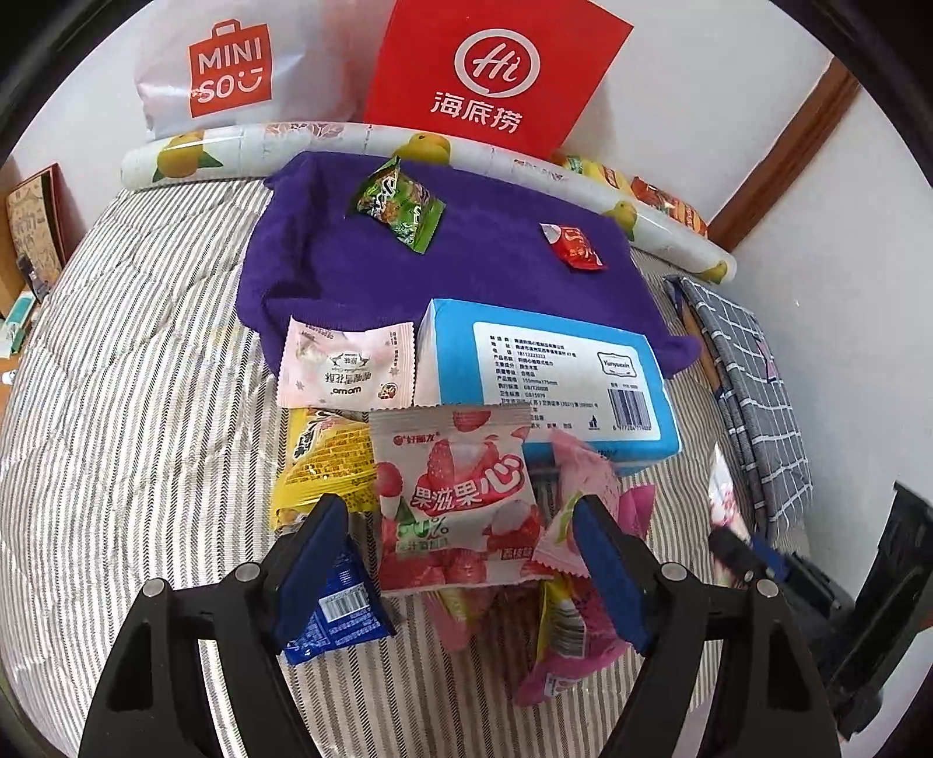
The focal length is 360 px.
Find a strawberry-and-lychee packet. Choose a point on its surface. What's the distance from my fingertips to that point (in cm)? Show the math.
Where the fingertips would meet: at (460, 498), depth: about 13.1 cm
Strawberry-and-lychee packet: at (454, 484), depth: about 12.7 cm
Ahead = object depth - fingertip depth = 12.7 - 13.1 = -0.4 cm
Right of the fingertips: about -0.2 cm
Down from the fingertips: about -0.6 cm
Total distance = sqrt(ahead^2 + right^2 + down^2) = sqrt((-0.4)^2 + (-0.2)^2 + (-0.6)^2) = 0.7 cm
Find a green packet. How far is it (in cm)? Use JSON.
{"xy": [399, 204], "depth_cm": 24.3}
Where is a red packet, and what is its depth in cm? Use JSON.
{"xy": [574, 248], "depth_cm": 32.2}
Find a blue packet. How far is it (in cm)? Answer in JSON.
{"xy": [335, 613], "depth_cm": 13.5}
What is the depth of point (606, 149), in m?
0.43
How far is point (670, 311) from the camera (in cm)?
38.5
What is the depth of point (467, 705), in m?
0.14
